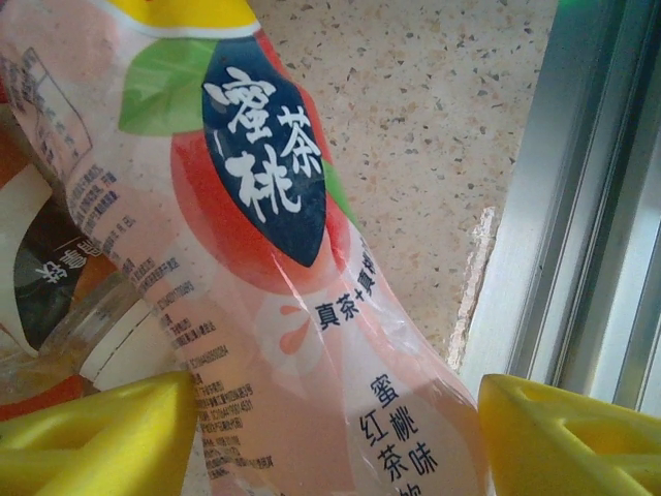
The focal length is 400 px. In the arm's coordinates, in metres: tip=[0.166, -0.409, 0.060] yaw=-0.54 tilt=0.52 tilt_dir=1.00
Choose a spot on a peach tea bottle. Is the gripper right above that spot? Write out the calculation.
Peach tea bottle: pixel (258, 207)
Where the gripper would land: (335, 395)
Error right in the image ≈ -0.013 m
Error up in the image ≈ 0.040 m
Image right, in the arm's axes = (cos(yaw), sin(yaw)) = (cos(-0.54), sin(-0.54)) = (0.858, -0.514)
Image up, in the arm's axes = (-sin(yaw), cos(yaw)) = (0.514, 0.858)
Move = error right × image right + error up × image up = -0.013 × (0.858, -0.514) + 0.040 × (0.514, 0.858) = (0.009, 0.041) m
Target = tip + move = (0.166, -0.409) + (0.009, 0.041) = (0.175, -0.368) m
Distance to move = √(0.009² + 0.041²) = 0.042 m
Lined up (within 0.02 m)? 0.042 ≥ 0.02, so no
